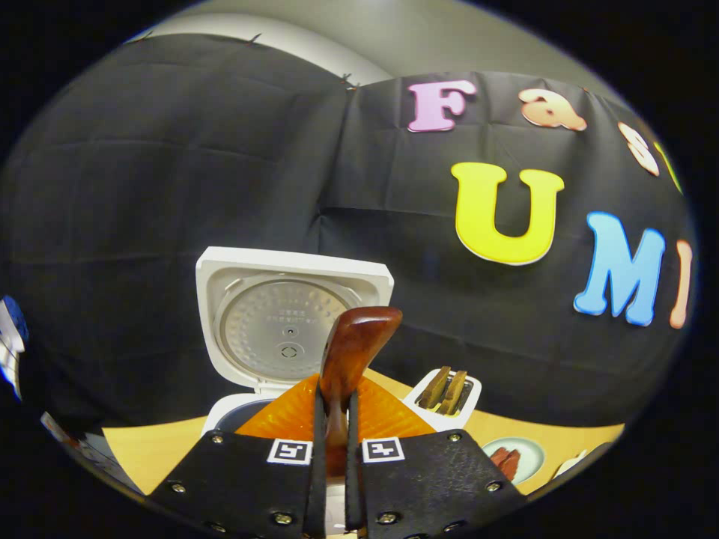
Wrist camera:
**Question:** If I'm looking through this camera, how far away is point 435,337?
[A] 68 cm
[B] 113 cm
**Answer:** A

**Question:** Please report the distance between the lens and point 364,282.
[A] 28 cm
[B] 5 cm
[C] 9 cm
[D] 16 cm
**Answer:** A

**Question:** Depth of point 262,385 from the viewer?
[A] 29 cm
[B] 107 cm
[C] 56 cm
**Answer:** A

